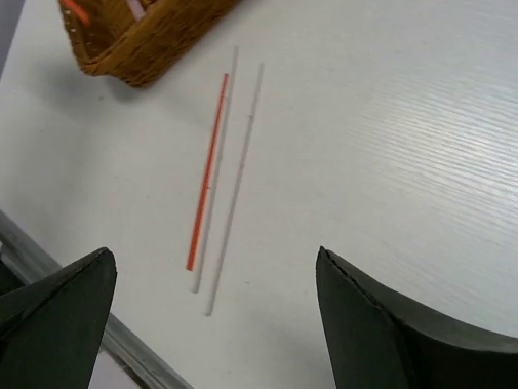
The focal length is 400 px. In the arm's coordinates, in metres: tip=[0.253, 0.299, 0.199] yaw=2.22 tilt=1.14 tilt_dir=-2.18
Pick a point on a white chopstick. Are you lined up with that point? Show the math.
White chopstick: pixel (218, 156)
Going straight down, the gripper lands at: (358, 269)
Gap right in the image ≈ -0.125 m
Gap up in the image ≈ 0.105 m
Image right, in the arm's axes = (cos(yaw), sin(yaw)) = (cos(2.22), sin(2.22)) = (-0.605, 0.797)
Image up, in the arm's axes = (-sin(yaw), cos(yaw)) = (-0.797, -0.605)
Move = gap right × image right + gap up × image up = -0.125 × (-0.605, 0.797) + 0.105 × (-0.797, -0.605) = (-0.008, -0.163) m
Target = tip + move = (0.253, 0.299) + (-0.008, -0.163) = (0.245, 0.136) m
Length of the move = √((-0.008)² + (-0.163)²) = 0.163 m
Lined up (within 0.02 m)? 0.163 ≥ 0.02, so no
